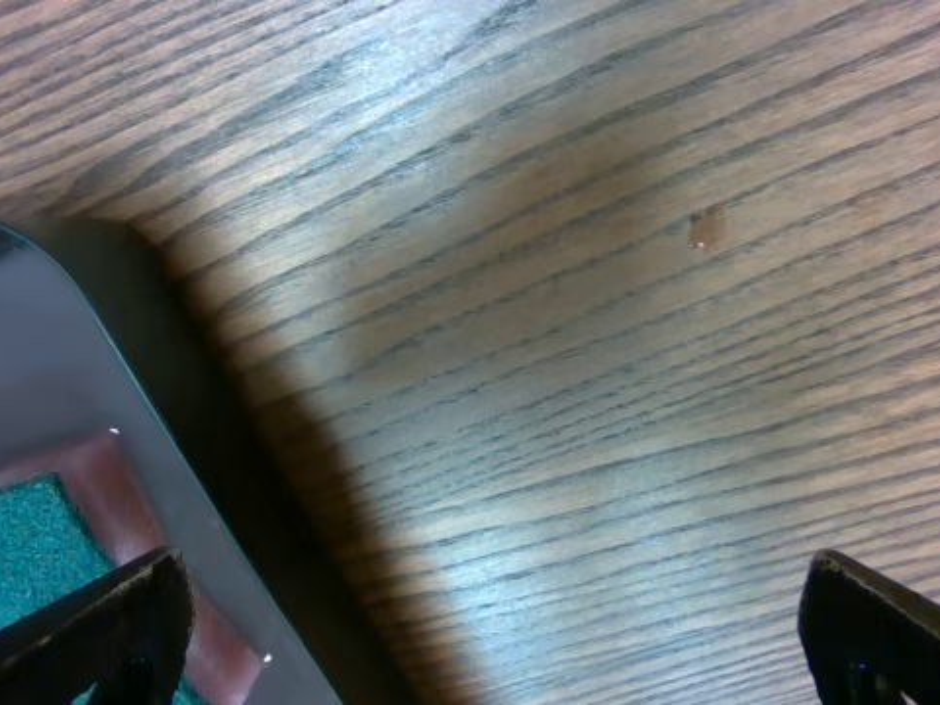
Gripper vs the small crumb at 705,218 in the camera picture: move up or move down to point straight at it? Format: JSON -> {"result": "up"}
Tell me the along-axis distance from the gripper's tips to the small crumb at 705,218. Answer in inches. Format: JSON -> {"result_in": 3.3}
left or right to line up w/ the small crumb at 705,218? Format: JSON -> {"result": "right"}
